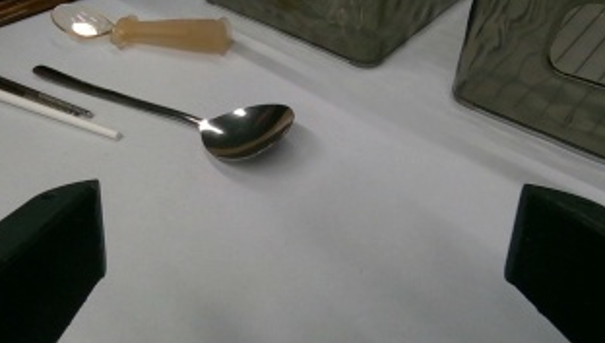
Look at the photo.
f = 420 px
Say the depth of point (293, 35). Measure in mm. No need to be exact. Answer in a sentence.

In this image, the depth of point (293, 35) is roughly 253 millimeters.

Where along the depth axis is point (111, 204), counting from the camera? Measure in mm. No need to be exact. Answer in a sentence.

The distance between the lens and point (111, 204) is 177 millimeters.

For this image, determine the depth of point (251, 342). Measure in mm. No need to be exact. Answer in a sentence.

Point (251, 342) has a depth from the camera of 136 millimeters.

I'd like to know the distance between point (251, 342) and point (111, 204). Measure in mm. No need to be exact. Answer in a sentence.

A straight line from point (251, 342) to point (111, 204) would be 88 millimeters long.

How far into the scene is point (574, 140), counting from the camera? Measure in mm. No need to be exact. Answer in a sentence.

The estimated depth of point (574, 140) from the camera is 185 millimeters.

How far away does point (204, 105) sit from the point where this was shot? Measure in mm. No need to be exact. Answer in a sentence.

Point (204, 105) sits 217 millimeters from the camera.

